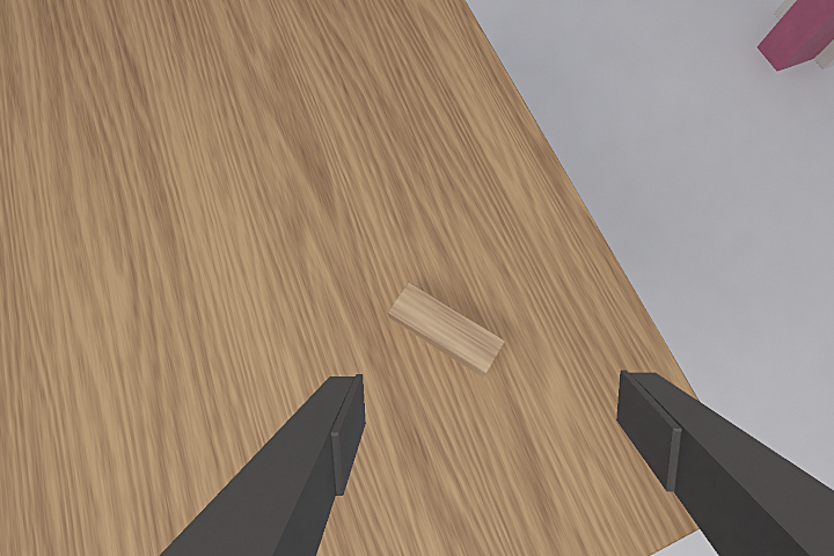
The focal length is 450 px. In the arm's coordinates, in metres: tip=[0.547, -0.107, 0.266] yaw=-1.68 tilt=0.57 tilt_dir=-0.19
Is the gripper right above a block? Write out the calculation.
Block: at (446, 329)
Where the gripper would land: (442, 426)
Error right in the image ≈ 0.005 m
Error up in the image ≈ 0.086 m
Image right, in the arm's axes = (cos(yaw), sin(yaw)) = (cos(-1.68), sin(-1.68)) = (-0.109, -0.994)
Image up, in the arm's axes = (-sin(yaw), cos(yaw)) = (0.994, -0.109)
Move = error right × image right + error up × image up = 0.005 × (-0.109, -0.994) + 0.086 × (0.994, -0.109) = (0.085, -0.014) m
New position = tip + move = (0.547, -0.107) + (0.085, -0.014) = (0.632, -0.121) m
Length of the move = √(0.085² + (-0.014)²) = 0.086 m
Lined up (within 0.02 m)? 0.086 ≥ 0.02, so no
